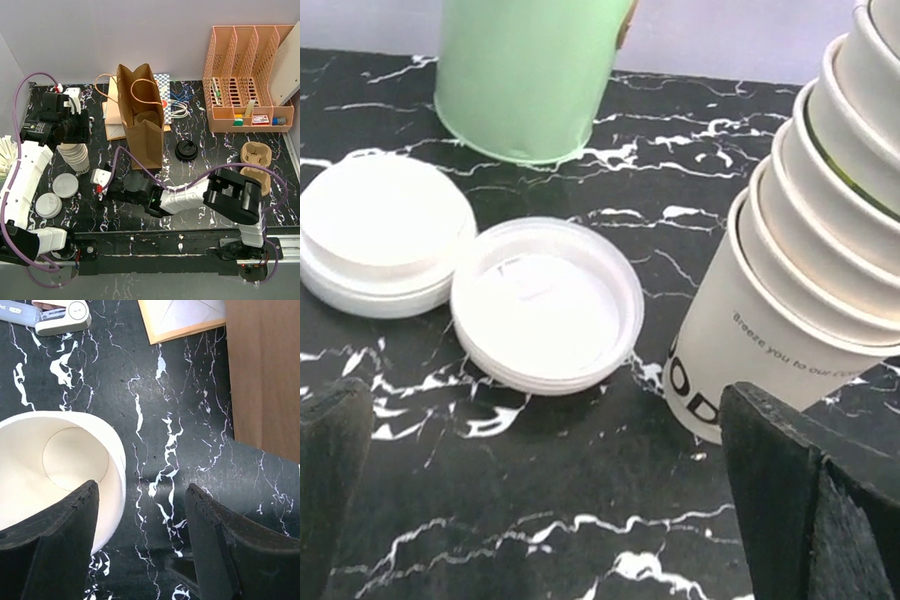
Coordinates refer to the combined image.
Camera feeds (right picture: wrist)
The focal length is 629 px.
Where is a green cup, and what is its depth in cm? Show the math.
Location: (532, 68)
Opposite edges: (439, 52), (611, 69)
Apparent size = √((611 - 439)² + (69 - 52)²) = 173 px
Real size ≈ 10.2 cm
Depth = focal length · real size / apparent size = 629 · 10.2 / 173 = 37.1 cm
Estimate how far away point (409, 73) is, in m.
0.418
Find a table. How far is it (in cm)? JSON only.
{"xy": [539, 574], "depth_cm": 25.4}
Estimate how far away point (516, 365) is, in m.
0.282
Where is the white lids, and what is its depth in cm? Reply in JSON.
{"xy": [383, 232], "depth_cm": 29.8}
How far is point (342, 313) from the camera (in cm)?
30.1
